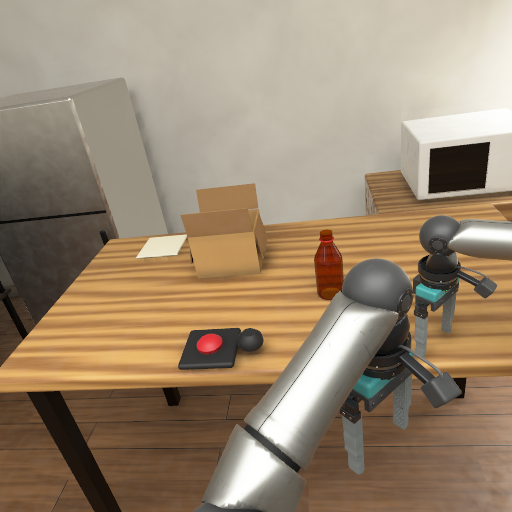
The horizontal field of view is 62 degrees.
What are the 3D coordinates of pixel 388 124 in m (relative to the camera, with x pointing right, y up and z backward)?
(0.663, 0.658, -2.142)

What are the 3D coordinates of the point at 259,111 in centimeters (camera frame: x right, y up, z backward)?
(1.8, 73.4, -217.5)

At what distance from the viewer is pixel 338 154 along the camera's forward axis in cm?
224.2

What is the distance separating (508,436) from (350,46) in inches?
68.31

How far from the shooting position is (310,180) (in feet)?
7.63

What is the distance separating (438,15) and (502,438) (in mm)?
1747

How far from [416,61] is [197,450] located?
6.382 feet

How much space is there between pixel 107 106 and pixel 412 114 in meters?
1.44

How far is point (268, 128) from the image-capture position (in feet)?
7.26

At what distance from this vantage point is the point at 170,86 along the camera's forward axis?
7.084 feet

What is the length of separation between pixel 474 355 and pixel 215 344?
1.660ft

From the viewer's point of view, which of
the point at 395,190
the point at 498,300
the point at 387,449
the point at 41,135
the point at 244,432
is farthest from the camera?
the point at 395,190

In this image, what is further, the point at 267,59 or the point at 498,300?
the point at 267,59

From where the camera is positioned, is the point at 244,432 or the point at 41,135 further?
the point at 41,135

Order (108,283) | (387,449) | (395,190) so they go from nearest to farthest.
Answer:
(108,283) < (387,449) < (395,190)

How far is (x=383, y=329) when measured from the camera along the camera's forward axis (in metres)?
0.40

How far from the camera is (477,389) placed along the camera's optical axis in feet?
5.52

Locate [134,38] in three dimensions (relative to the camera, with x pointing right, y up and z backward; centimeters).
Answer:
(-58.7, 105.0, -206.6)

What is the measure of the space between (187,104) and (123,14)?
487mm

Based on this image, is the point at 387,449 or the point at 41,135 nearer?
the point at 387,449

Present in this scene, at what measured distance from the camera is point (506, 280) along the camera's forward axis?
38.97 inches

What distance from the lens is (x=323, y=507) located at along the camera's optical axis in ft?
4.51

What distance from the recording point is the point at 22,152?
169.1cm
